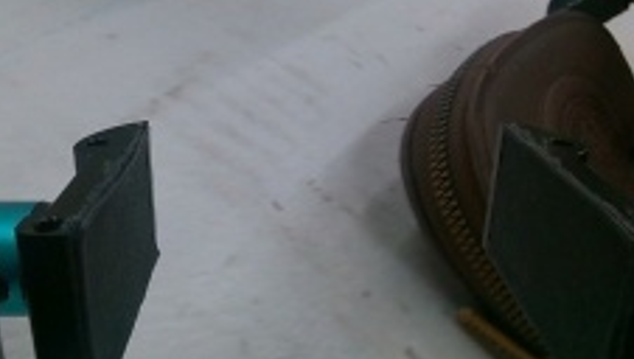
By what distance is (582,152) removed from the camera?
3.77 inches

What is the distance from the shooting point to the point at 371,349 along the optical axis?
0.150 metres

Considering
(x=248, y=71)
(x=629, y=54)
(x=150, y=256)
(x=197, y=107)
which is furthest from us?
(x=629, y=54)

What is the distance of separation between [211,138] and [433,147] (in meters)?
0.062

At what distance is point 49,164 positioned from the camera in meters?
0.144

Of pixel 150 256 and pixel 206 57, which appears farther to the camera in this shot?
pixel 206 57

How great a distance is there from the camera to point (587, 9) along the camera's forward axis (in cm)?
21.4

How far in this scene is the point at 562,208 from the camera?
3.48 inches

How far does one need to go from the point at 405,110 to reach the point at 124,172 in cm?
15.1

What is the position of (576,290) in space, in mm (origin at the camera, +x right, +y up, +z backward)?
(34, -15, -84)

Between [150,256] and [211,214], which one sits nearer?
[150,256]

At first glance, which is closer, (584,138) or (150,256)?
(150,256)

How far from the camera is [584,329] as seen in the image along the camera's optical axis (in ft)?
0.270

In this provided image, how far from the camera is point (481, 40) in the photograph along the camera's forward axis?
291mm

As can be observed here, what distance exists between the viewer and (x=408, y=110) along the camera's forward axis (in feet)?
0.738

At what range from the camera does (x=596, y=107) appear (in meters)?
0.192

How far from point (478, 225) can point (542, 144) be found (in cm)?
6.1

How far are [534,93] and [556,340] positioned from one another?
0.106 metres

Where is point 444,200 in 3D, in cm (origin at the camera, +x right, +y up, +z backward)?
(3.3, -0.5, -16.0)

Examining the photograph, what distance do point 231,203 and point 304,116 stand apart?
0.049 metres

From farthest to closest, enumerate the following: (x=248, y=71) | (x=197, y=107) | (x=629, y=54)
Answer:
1. (x=629, y=54)
2. (x=248, y=71)
3. (x=197, y=107)

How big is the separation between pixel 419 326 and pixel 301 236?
3.8 cm

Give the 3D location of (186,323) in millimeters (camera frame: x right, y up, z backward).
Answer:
(-29, -32, -133)
